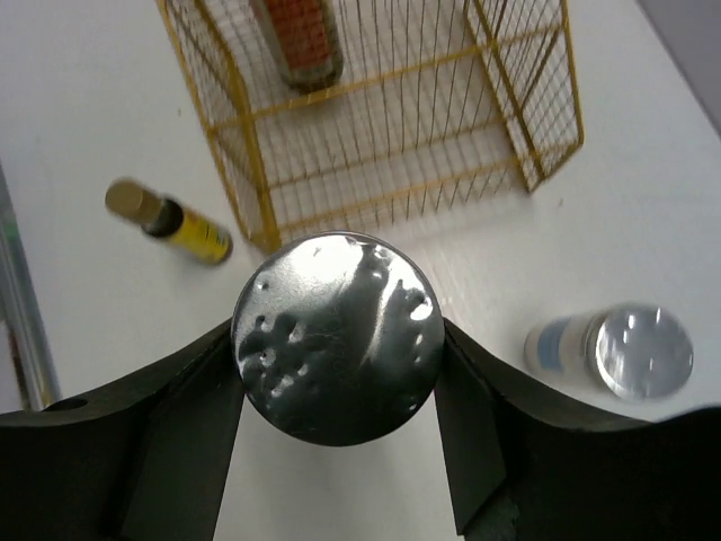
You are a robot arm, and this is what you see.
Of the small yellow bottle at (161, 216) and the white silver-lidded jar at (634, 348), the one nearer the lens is the white silver-lidded jar.
